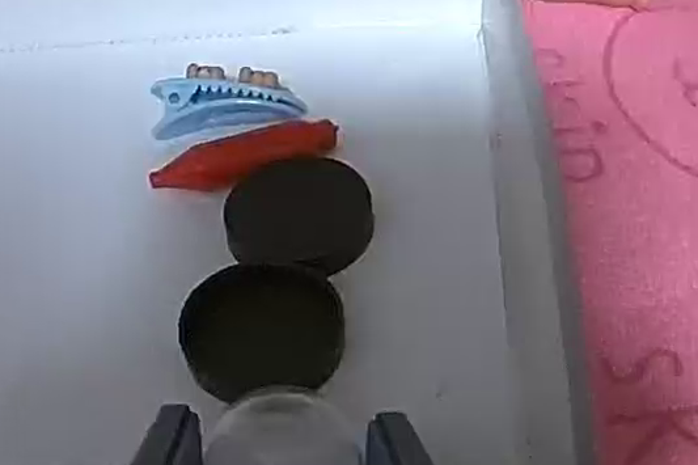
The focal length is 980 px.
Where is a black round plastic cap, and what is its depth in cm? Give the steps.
Position in the image: (259, 324)
Edges: (180, 342), (344, 316)
Apparent span = √((344 − 180)² + (342 − 316)²) = 166 px
Physical span ≈ 3.4 cm
Distance = focal length × physical span ÷ apparent span = 980 × 3.4 ÷ 166 = 20.1 cm
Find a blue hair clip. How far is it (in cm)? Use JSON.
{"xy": [201, 98], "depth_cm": 24.2}
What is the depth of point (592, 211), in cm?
21.7
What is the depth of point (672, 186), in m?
0.22
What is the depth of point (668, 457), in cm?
16.9
